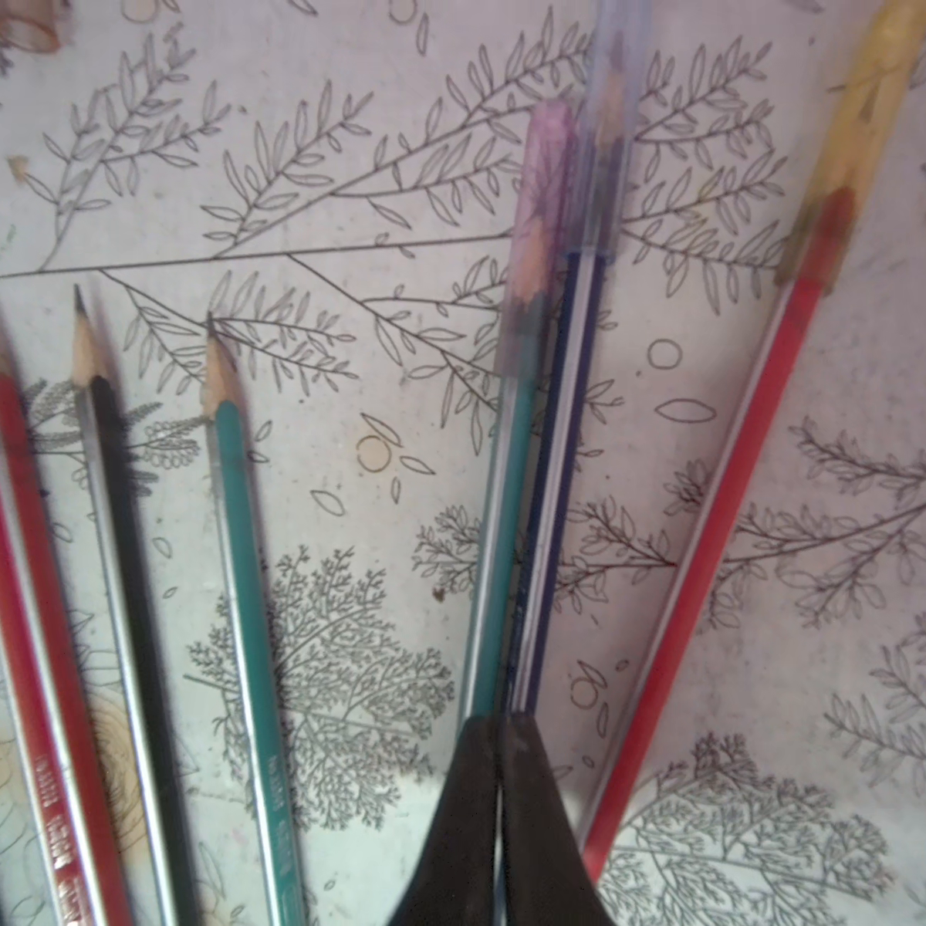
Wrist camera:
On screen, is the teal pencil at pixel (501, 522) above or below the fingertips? The teal pencil at pixel (501, 522) appears above the fingertips in the picture.
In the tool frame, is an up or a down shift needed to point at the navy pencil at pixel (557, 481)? In the tool frame, the vertical direction toward the navy pencil at pixel (557, 481) is up.
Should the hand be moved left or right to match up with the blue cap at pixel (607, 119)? From what I can see, right.
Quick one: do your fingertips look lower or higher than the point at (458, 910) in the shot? In the shot, the fingertips appear higher than the point at (458, 910).
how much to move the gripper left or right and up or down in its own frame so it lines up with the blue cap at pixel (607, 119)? Aligning the claw with the blue cap at pixel (607, 119) in gripper coordinates takes 0.021 metres right and 0.097 metres up.
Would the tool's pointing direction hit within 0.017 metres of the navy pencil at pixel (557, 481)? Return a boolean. False
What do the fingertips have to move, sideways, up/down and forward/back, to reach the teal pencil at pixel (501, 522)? About 0.000 metres right, 0.030 metres up and 0.025 metres forward.
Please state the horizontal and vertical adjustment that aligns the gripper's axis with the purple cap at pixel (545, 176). To center the purple cap at pixel (545, 176) on the tool axis, the gripper moves 0.009 metres right and 0.088 metres up.
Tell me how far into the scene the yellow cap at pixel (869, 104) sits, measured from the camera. Its depth is about 0.095 metres.
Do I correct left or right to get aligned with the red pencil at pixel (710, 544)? Right!
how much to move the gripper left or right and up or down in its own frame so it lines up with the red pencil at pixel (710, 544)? The alignment correction needed for the red pencil at pixel (710, 544) in the gripper frame is 0.041 metres right and 0.029 metres up.
